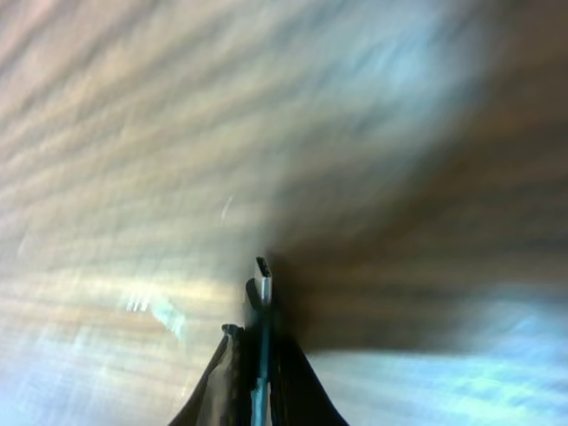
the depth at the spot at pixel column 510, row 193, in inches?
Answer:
2.4
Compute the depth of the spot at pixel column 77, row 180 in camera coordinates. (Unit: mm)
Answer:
103
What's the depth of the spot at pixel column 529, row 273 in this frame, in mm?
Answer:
67
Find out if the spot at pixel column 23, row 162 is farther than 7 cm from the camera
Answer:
Yes
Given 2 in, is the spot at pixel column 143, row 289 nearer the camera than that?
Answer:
No
